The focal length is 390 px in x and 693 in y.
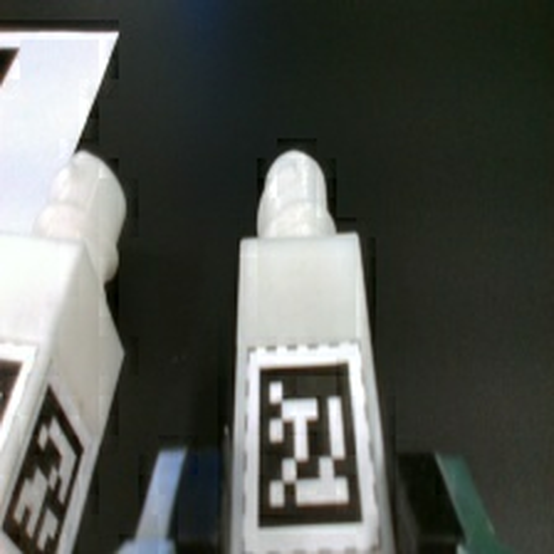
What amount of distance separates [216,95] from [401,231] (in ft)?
0.29

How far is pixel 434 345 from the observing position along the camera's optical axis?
0.12 meters

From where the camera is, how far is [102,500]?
10.8 centimetres

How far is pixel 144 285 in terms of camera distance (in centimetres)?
13.7

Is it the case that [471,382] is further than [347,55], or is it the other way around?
[347,55]

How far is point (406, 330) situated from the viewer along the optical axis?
0.12 meters

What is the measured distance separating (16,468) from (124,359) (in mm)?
43

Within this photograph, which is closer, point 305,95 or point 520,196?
point 520,196

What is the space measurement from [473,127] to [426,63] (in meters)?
0.03

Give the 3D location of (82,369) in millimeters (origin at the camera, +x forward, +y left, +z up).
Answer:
(104, 52, -14)

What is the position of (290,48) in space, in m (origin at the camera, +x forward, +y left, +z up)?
(0.188, -0.005, 0.061)

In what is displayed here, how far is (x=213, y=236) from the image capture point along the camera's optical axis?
144 mm

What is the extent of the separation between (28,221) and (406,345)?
0.14 m

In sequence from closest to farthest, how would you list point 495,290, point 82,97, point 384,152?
point 495,290 → point 384,152 → point 82,97

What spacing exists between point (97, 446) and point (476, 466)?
0.347 ft

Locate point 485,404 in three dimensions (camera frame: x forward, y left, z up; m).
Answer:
(0.114, -0.060, -0.022)

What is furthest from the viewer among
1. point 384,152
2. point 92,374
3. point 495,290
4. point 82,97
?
point 82,97

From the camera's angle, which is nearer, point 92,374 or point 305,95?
point 92,374

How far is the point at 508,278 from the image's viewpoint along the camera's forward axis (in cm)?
13.1

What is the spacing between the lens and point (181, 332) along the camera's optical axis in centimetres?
12.9

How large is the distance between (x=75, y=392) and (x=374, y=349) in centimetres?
8.5

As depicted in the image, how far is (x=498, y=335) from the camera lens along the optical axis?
12.3 centimetres

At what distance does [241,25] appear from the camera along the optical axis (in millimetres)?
197
